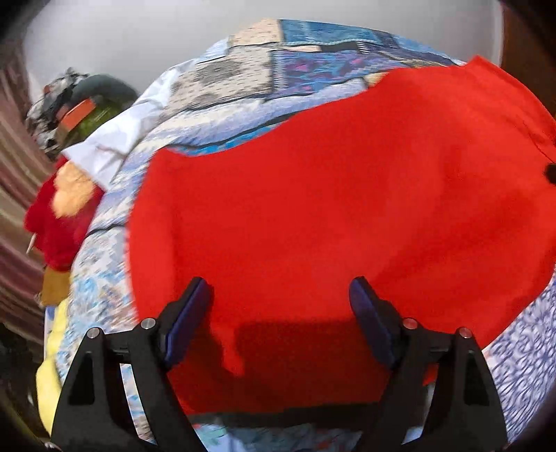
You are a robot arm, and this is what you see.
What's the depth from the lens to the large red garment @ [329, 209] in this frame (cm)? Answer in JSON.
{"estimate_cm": 13.3}

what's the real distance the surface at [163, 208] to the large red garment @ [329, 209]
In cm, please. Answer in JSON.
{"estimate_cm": 12.2}

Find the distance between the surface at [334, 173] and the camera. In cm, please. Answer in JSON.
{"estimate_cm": 14.6}

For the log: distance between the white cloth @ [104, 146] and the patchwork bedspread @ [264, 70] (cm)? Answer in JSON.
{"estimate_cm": 35.0}

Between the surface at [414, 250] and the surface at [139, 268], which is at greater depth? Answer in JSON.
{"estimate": "surface at [139, 268]"}

